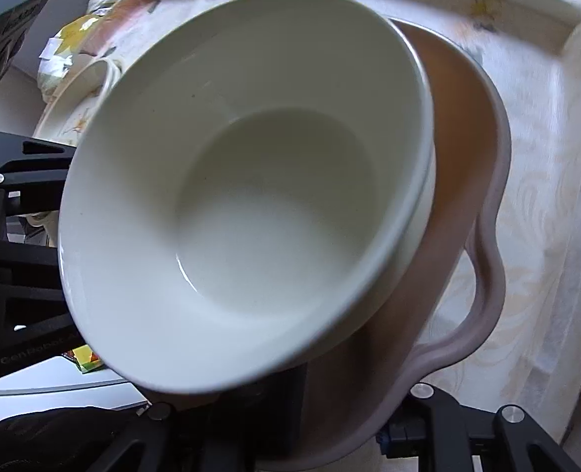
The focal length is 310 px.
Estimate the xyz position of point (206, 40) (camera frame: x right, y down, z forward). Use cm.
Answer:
(-3.5, -7.5, 9.7)

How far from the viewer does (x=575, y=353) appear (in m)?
0.11

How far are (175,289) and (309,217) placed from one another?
0.183ft

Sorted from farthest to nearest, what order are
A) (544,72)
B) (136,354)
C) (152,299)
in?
(544,72) → (152,299) → (136,354)

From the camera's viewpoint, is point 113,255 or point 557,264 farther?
point 557,264

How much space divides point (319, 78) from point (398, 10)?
19.2cm

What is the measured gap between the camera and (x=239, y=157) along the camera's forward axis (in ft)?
0.40

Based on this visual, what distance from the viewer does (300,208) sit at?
10.9 centimetres

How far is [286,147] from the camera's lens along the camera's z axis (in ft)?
0.38

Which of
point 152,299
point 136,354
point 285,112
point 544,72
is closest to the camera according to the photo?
point 136,354

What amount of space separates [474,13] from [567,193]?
0.17 meters

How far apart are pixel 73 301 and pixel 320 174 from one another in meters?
0.09

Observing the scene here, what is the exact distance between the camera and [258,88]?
114 millimetres

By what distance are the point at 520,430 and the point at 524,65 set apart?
9.17 inches

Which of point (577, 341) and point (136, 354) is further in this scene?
point (577, 341)

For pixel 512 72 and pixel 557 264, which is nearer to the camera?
pixel 557 264

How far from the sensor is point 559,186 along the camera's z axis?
13.4 cm

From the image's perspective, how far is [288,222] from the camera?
0.360ft

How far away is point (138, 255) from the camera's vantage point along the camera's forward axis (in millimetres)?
105

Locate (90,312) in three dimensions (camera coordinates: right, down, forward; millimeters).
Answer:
(-60, 21, 75)

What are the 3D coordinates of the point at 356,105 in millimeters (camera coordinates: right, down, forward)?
(21, -45, 96)

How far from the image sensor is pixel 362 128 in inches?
3.91

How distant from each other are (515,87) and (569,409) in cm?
22.0
